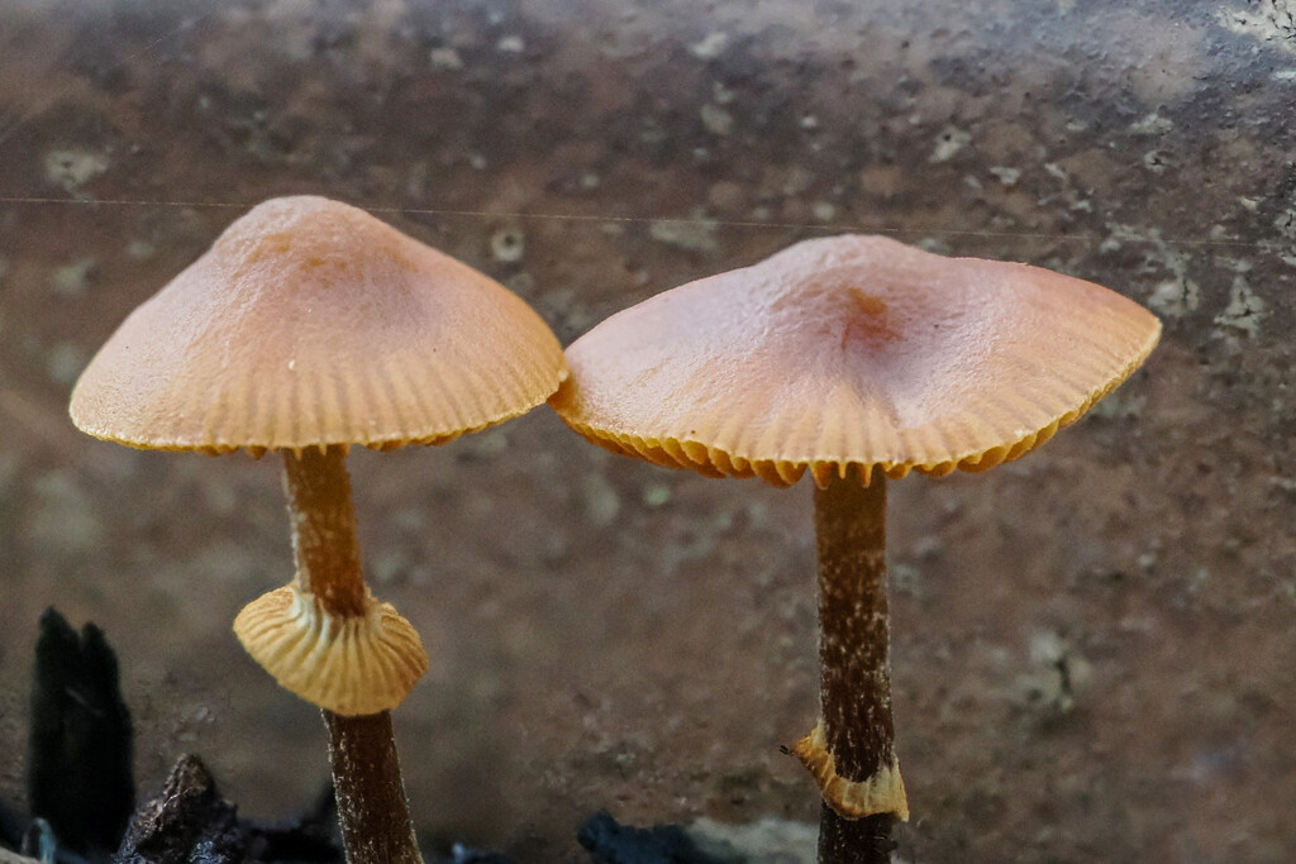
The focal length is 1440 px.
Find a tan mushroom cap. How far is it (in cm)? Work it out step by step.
Position in the image: (851, 366)
Endpoints: (549, 401), (1156, 339)
Apparent span = sqrt((1156 - 549)^2 + (401 - 339)^2) = 610 px
Real span: about 2.5 cm
Depth = focal length * real span / apparent span = 1440 * 2.5 / 610 = 5.9 cm
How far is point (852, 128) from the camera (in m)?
0.078
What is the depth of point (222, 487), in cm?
8.6
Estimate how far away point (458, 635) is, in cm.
8.7
